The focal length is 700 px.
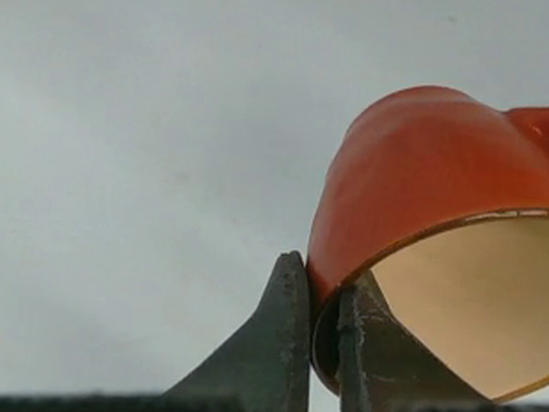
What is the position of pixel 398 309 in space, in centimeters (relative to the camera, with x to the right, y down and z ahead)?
(2.9, 2.4, 15.8)

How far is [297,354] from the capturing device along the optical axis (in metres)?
0.094

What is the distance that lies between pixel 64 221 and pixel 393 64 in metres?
0.236

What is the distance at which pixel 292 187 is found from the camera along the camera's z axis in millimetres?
394

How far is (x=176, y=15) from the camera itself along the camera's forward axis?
1.297 ft

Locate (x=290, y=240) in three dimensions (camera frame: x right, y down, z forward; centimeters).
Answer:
(1.0, 2.0, 40.2)

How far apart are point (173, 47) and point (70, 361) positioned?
22.8 centimetres

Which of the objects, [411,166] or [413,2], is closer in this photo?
[411,166]

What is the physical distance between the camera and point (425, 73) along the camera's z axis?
350 millimetres

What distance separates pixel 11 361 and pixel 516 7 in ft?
1.330

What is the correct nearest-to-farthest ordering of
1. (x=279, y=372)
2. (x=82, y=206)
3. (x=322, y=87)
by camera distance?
(x=279, y=372), (x=322, y=87), (x=82, y=206)

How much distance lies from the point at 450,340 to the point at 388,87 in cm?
22.3

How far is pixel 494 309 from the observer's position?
0.154 meters

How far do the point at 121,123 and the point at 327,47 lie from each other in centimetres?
13.8

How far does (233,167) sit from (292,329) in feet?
1.003

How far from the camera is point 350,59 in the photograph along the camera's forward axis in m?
0.363

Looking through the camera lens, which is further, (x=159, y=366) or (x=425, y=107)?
(x=159, y=366)

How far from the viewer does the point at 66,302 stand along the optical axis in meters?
0.474

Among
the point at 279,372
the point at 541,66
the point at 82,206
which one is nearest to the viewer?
the point at 279,372

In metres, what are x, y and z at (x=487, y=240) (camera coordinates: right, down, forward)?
(0.048, 0.008, 0.152)

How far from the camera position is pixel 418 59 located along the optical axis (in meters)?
0.350

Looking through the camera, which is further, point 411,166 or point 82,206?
point 82,206

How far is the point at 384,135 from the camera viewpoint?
5.31 inches
